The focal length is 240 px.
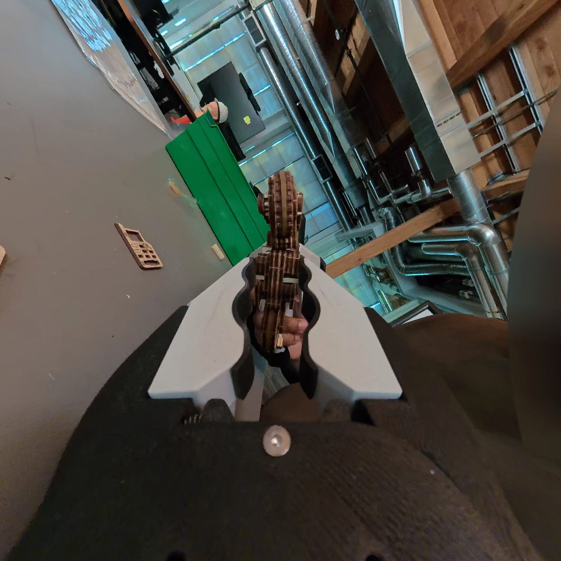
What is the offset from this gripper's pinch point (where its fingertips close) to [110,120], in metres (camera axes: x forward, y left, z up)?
(0.110, 0.190, 0.164)

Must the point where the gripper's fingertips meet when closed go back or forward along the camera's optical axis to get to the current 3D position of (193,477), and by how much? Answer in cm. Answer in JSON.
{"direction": "back", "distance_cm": 10.8}

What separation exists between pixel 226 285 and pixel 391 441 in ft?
0.260

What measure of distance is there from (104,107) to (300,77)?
5530 millimetres

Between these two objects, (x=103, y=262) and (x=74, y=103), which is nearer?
(x=103, y=262)

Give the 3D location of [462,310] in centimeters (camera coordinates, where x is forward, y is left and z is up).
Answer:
(300.8, -232.8, -38.6)

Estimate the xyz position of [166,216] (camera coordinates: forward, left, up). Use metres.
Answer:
(0.273, 0.132, 0.074)

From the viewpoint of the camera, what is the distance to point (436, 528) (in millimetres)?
39

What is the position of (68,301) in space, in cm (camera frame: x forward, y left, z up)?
(11.0, 9.9, -1.0)

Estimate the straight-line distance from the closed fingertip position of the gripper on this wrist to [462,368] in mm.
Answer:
226

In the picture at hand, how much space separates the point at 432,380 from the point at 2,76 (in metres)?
0.273

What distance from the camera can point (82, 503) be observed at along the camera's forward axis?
0.042 m

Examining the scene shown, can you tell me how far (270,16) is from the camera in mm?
4158

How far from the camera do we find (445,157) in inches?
89.70

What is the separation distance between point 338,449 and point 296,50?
5.848m

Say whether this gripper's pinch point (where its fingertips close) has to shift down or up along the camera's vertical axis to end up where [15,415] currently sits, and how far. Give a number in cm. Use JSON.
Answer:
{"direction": "down", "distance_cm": 5.7}

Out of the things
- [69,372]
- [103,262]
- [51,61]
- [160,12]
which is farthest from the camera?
[160,12]

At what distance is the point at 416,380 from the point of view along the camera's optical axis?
6.7 cm

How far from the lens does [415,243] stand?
3680 millimetres

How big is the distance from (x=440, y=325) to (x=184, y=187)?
45.9cm

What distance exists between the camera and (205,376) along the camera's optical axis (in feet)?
0.220

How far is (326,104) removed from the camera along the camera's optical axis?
13.901 ft

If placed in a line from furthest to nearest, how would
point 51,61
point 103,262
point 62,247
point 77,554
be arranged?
point 51,61, point 103,262, point 62,247, point 77,554

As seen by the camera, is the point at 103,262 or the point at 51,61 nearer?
the point at 103,262

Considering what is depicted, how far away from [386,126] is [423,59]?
1.718 metres

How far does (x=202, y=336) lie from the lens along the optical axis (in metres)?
0.080
